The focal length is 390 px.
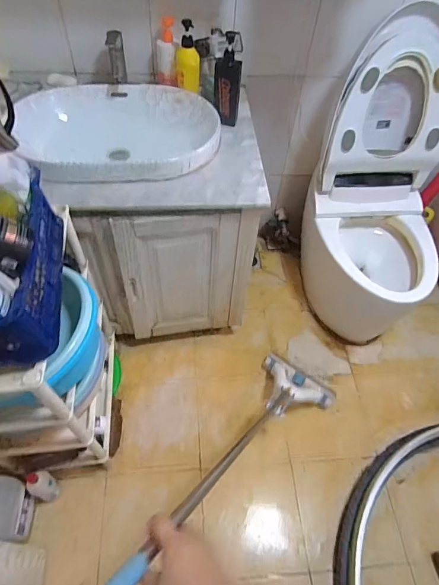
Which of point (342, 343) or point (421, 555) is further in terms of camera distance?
point (342, 343)

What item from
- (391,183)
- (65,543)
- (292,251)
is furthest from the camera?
(292,251)

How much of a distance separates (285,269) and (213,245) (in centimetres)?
75.5

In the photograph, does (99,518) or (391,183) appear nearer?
(99,518)

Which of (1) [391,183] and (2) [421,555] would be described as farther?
(1) [391,183]

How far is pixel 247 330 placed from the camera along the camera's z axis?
158.0 cm

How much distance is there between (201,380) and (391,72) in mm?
1216

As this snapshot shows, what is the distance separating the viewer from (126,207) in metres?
0.987

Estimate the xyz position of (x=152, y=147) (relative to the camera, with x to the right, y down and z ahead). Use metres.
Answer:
(-0.215, -0.463, 1.254)

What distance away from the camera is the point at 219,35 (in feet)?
3.814

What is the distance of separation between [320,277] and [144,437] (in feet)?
3.082

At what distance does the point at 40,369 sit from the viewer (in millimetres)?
682

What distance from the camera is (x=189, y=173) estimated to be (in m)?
1.041

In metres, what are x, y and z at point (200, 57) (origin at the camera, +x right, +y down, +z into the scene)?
(-0.059, -0.715, 1.193)

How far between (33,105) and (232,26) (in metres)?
0.647

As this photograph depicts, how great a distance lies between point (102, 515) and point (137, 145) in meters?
1.161

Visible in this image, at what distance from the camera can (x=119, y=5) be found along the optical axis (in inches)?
47.08

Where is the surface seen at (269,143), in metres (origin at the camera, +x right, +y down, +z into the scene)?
(0.194, -0.578, 1.521)

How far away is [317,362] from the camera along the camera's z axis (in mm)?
1549

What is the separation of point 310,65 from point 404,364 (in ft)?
3.881

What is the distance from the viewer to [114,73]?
46.65 inches

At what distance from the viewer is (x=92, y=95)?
1.196 m

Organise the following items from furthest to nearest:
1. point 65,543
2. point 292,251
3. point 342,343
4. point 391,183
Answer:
1. point 292,251
2. point 342,343
3. point 391,183
4. point 65,543
